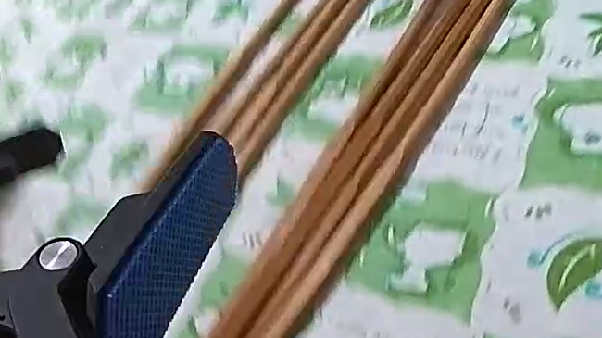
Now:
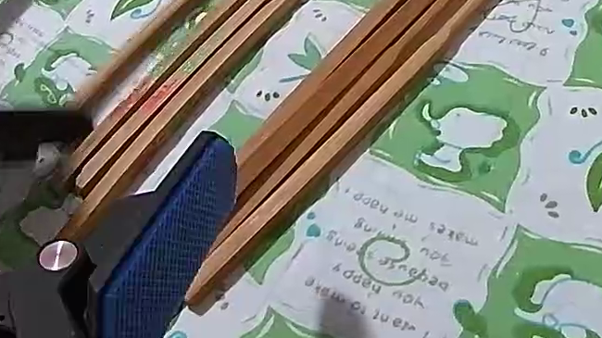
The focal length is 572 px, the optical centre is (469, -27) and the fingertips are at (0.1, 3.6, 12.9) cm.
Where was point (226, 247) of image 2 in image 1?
out of view
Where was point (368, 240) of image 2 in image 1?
out of view
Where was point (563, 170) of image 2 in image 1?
[523, 274]
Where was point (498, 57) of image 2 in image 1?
[453, 169]
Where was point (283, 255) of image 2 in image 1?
out of view
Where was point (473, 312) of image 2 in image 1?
out of view
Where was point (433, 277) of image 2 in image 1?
out of view
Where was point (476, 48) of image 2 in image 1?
[432, 163]
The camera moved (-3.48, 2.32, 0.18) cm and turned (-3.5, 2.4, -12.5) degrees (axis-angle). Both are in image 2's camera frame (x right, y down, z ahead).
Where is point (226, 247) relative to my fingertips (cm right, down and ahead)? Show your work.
In image 1: out of view, so can't triangulate
Depth ~ 12.8 cm
Right of the camera ~ -6.4 cm
Down from the camera ~ 7.2 cm
From the fingertips = (right, down, depth) - fingertips = (-6.4, 7.2, 12.8) - (0.1, 3.6, 12.9) = (-6.5, 3.6, -0.1) cm
Is that point where the fingertips would close? no
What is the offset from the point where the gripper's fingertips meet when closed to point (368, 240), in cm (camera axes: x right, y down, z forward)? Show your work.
In image 1: out of view, so can't triangulate
Depth ~ 13.6 cm
Right of the camera ~ -2.6 cm
Down from the camera ~ 7.0 cm
From the fingertips = (right, down, depth) - fingertips = (-2.6, 7.0, 13.6) - (0.1, 3.6, 12.9) = (-2.7, 3.4, 0.7) cm
Is that point where the fingertips would close? no
